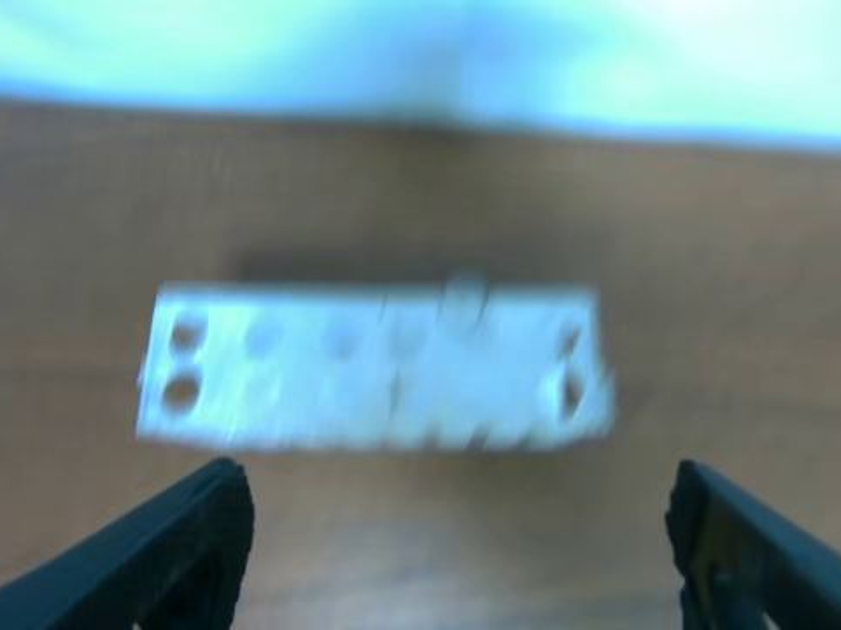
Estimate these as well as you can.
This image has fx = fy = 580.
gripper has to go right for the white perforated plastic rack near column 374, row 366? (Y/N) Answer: N
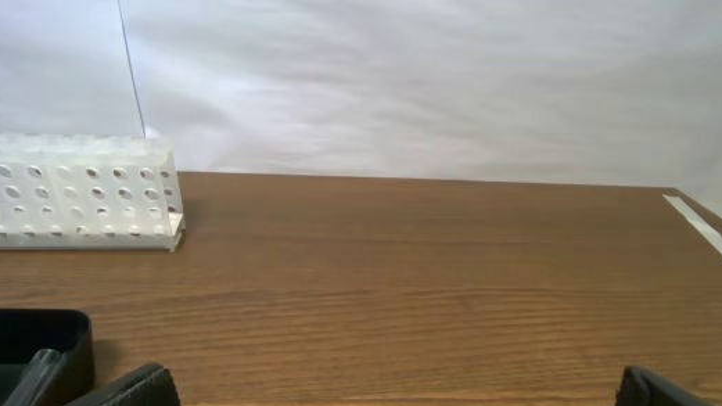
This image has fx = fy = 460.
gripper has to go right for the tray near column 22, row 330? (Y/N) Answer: N
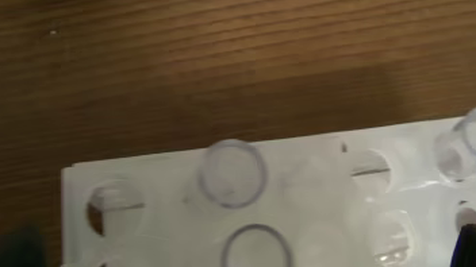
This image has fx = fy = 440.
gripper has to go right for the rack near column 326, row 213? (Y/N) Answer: Y
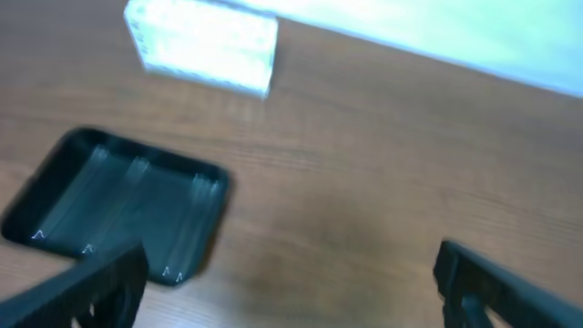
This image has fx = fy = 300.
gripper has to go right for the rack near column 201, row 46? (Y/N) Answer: N
